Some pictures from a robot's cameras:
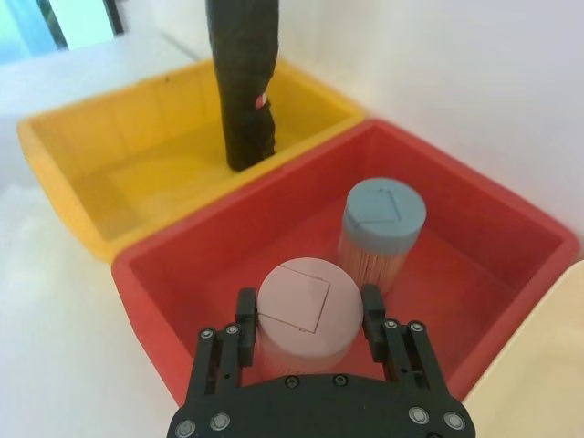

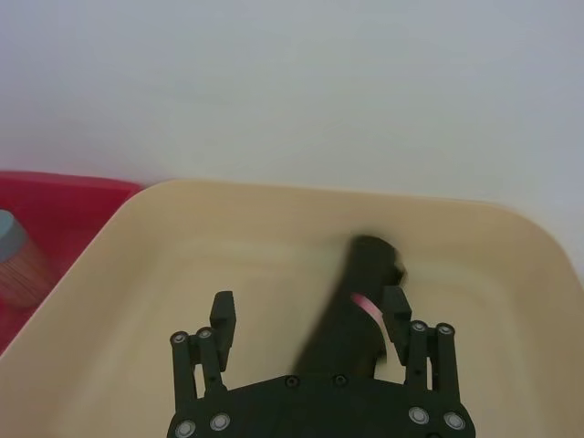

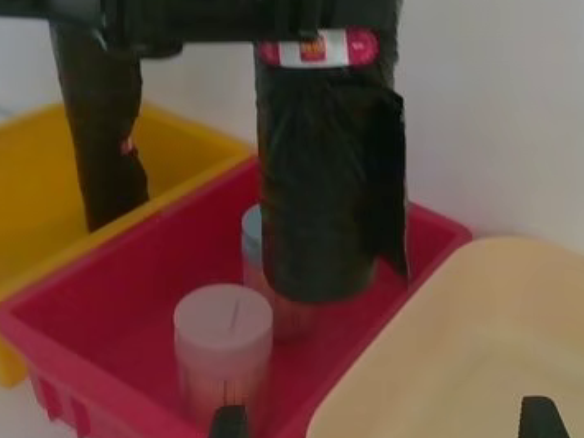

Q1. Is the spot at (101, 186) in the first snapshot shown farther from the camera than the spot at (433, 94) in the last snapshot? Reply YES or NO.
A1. NO.

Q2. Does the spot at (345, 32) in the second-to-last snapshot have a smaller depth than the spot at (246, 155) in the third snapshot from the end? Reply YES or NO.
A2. YES.

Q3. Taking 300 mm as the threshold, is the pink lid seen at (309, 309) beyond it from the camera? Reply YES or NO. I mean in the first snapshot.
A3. NO.

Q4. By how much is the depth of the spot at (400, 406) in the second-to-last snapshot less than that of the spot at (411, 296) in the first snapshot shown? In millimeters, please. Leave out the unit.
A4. 173

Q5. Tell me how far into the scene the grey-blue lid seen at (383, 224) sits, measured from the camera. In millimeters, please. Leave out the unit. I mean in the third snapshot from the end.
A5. 216

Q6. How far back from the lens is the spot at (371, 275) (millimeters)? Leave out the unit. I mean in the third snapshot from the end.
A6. 244

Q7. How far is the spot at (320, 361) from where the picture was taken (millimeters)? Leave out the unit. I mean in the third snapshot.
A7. 415

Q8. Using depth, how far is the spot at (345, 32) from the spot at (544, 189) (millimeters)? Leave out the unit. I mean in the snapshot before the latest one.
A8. 205

